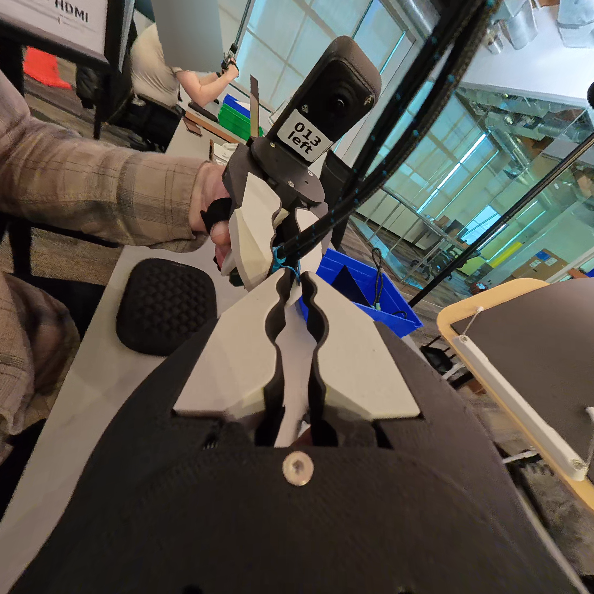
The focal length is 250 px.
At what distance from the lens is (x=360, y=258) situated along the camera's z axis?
143.92 inches

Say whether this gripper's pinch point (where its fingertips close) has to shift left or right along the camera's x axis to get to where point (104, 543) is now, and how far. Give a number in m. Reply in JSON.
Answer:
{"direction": "left", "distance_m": 0.031}

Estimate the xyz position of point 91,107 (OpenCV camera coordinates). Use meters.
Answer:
(-1.259, -1.161, 1.524)

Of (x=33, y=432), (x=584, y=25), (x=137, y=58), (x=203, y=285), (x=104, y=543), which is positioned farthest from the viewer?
(x=584, y=25)

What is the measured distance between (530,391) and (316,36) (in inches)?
216.70

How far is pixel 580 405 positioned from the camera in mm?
352

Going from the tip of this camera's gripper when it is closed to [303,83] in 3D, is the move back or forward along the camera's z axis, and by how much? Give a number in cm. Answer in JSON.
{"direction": "forward", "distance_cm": 2.4}

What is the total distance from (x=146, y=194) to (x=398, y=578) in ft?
1.025

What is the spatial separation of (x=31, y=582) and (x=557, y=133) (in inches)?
227.03

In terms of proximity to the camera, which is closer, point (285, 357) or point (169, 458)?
point (169, 458)

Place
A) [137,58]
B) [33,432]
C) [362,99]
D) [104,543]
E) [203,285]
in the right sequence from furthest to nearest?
[137,58]
[203,285]
[33,432]
[362,99]
[104,543]

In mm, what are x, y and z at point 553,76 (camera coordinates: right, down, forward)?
(2577, -2214, 2499)

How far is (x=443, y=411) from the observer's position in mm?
64

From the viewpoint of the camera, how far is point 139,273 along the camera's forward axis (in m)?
0.370

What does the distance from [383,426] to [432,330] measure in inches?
137.40

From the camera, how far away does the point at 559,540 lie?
1574mm

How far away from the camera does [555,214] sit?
441.6cm

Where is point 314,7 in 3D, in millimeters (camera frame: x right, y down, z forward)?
(258, -4282, 3683)

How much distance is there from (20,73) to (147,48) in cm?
166.2

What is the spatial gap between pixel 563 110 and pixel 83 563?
496.0cm

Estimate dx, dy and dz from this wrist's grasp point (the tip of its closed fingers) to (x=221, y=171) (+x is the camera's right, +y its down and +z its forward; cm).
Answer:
(-7.4, -10.8, 9.0)

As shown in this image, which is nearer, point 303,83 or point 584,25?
point 303,83

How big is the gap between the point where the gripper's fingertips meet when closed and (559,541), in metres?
2.671

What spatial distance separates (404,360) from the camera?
79 mm

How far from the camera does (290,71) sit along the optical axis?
412.5 cm

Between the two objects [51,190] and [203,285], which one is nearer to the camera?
[51,190]

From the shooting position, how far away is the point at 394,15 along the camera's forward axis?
12.755ft
